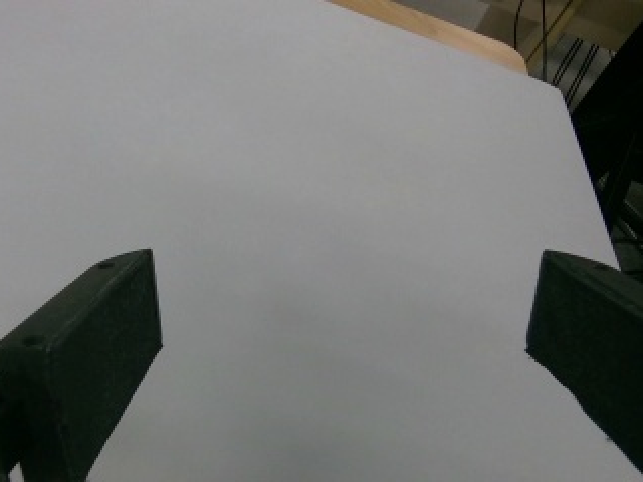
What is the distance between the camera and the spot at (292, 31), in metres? Depth: 0.289 m.
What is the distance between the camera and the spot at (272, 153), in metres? Depth: 0.214 m.
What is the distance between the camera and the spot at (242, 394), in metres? Depth: 0.142 m.
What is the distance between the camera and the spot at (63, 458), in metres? Depth: 0.061 m.
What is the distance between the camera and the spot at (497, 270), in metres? Depth: 0.209 m.
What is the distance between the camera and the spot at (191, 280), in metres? Depth: 0.162 m.
